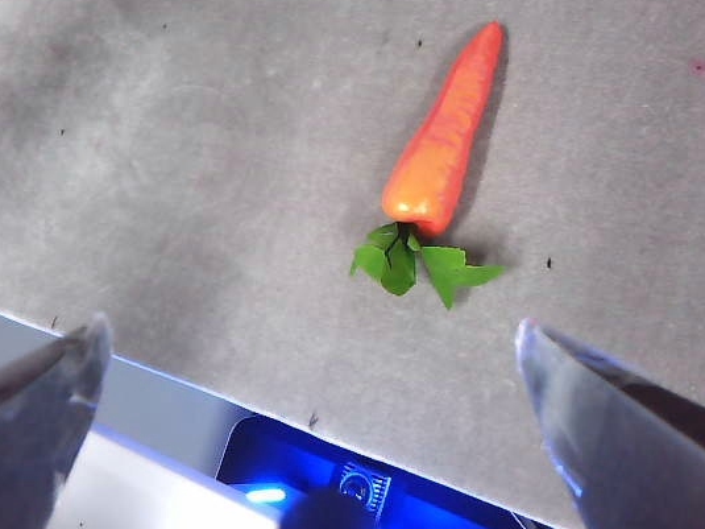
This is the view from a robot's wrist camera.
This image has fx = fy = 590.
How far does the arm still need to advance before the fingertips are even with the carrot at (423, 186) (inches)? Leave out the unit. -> 7.6
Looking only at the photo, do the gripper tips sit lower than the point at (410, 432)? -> no
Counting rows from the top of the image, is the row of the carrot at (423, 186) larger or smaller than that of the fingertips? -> smaller
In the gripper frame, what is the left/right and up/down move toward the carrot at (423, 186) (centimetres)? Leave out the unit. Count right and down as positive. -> (5.8, 2.7)
